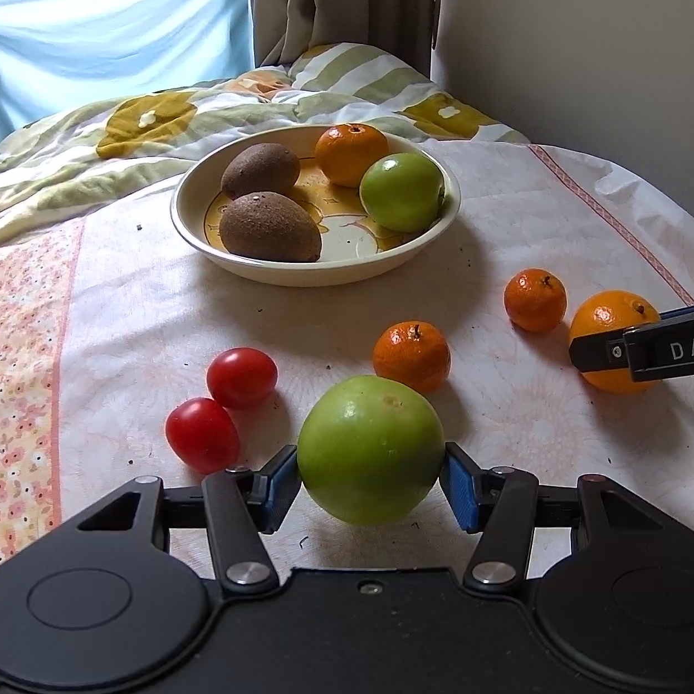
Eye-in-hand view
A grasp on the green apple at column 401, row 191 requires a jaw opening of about 0.054 m.
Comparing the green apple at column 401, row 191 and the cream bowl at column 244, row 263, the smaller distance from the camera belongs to the cream bowl.
